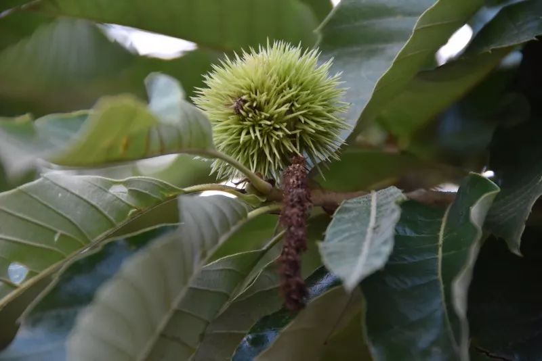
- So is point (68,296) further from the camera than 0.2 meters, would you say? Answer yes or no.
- Yes.
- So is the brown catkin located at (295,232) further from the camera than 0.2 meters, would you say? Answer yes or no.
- Yes.
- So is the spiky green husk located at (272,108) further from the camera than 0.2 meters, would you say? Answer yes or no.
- Yes.
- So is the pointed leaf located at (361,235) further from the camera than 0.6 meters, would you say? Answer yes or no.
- No.
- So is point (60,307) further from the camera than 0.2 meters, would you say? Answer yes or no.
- Yes.
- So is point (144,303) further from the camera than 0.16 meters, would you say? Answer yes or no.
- Yes.
